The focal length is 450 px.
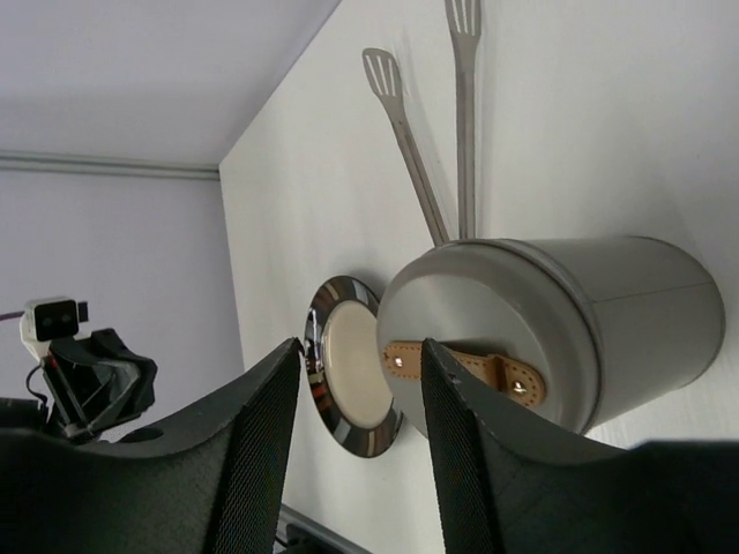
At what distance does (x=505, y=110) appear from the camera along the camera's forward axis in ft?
1.223

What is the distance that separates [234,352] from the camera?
3.340 feet

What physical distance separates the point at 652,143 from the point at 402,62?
0.280 m

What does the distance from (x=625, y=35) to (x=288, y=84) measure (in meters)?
0.525

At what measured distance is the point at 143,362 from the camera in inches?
16.10

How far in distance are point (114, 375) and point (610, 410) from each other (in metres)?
0.408

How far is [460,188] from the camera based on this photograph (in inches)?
16.17

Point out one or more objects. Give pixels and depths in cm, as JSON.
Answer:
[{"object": "grey lunch box", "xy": [577, 313], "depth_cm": 17.7}, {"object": "plate", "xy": [329, 387], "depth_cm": 62.1}, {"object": "white desk", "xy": [601, 128], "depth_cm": 30.9}]

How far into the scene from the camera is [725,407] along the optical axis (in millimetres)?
261

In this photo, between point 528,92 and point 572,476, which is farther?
point 528,92

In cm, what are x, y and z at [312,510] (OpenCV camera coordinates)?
(-9.3, 37.4, 73.2)

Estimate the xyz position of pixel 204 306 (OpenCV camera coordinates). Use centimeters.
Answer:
(-36.4, 5.6, 99.9)

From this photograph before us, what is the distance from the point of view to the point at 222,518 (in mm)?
65

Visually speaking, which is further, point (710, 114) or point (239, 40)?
point (239, 40)

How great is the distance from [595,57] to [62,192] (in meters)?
0.957

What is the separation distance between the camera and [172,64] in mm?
664

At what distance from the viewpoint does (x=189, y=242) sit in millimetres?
1007

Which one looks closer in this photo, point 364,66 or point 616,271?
point 616,271
